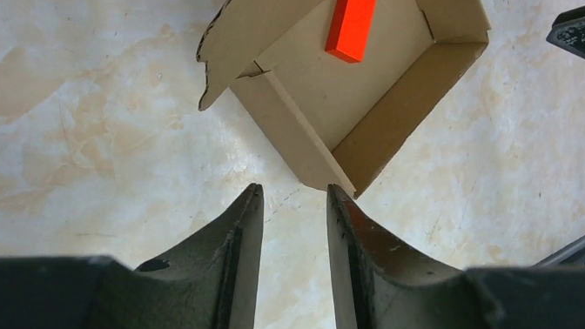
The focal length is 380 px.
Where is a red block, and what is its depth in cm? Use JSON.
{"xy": [353, 10], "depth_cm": 25.9}
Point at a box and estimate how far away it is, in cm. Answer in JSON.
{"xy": [338, 110], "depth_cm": 27.5}
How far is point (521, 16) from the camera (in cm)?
40.0
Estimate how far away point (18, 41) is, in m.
0.173
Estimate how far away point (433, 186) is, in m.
0.341
